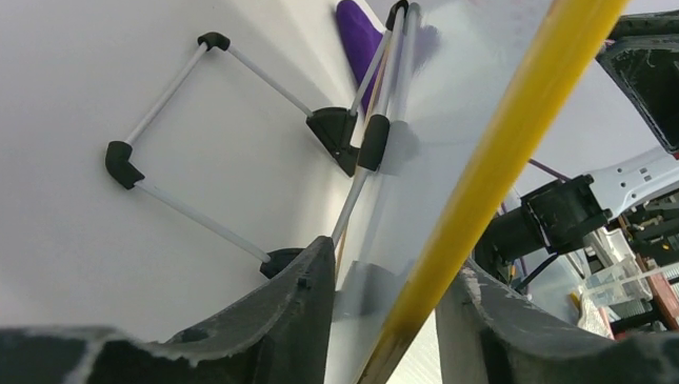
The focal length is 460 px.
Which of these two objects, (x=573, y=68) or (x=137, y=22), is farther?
(x=137, y=22)

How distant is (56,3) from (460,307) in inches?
10.88

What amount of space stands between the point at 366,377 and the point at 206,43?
29.3cm

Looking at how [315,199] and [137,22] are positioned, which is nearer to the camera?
[137,22]

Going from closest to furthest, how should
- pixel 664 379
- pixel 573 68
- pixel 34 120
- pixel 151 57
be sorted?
pixel 664 379 → pixel 573 68 → pixel 34 120 → pixel 151 57

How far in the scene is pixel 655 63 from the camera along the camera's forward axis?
201mm

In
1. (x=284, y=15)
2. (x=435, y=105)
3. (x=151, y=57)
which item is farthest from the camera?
(x=284, y=15)

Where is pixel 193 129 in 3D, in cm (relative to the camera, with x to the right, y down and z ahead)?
(-9.0, -3.9, 29.3)

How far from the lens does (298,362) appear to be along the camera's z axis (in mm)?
85

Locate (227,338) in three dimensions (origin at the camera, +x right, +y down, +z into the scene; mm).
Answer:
(-16, 21, 69)

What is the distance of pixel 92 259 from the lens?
210 millimetres

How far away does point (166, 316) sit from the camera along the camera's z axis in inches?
8.79

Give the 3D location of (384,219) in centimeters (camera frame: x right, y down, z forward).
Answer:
(1.3, 0.8, 13.1)

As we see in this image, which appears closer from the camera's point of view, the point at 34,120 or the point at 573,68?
the point at 573,68

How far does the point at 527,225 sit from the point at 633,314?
379.9 centimetres

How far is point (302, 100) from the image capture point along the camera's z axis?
1.351 ft

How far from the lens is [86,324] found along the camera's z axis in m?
0.20

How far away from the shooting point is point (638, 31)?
0.654 feet

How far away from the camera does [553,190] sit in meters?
0.53

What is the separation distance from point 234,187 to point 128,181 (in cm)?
7.0

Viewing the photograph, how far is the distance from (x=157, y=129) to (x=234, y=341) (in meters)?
0.23

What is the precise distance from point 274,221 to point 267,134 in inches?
3.01

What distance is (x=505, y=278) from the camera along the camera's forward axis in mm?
576
